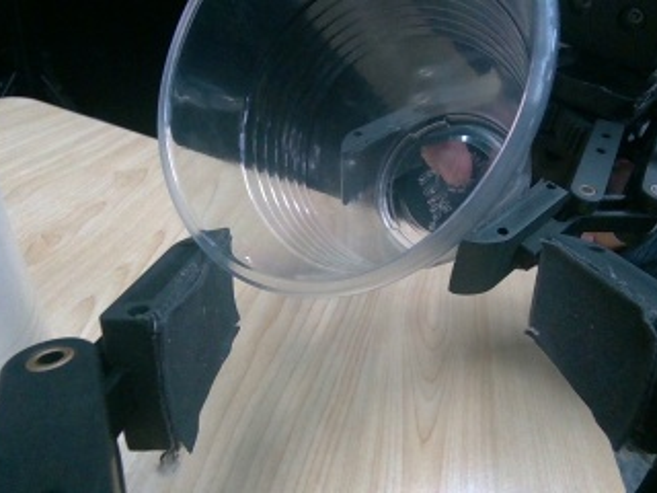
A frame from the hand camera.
Question: how far away is the surface at (x=48, y=136) from the camera in this shot
Tell me briefly.
Answer: 43.5 cm.

Question: The surface at (x=452, y=290) is how far from the camera? Tell me briefly.
Answer: I'd estimate 13.2 cm.

Question: Between the surface at (x=569, y=459) and the surface at (x=269, y=101), which is nearer the lens? Tell me briefly.
Answer: Looks like the surface at (x=269, y=101).

Question: Tell me by how much the surface at (x=438, y=335) is farther from the camera than the surface at (x=569, y=446). Tell me briefly.
Answer: 5.6 cm behind.

Question: Determine the distance from the surface at (x=269, y=101) to the surface at (x=569, y=446). Tell me briefly.
Answer: My estimate is 28.7 cm.

Question: Find out if the surface at (x=590, y=62) is farther than 30 cm from the camera
Yes or no?
Answer: no

Question: how far the surface at (x=438, y=335) from the surface at (x=569, y=459)
Tell me briefly.
Answer: 11.3 cm or so.

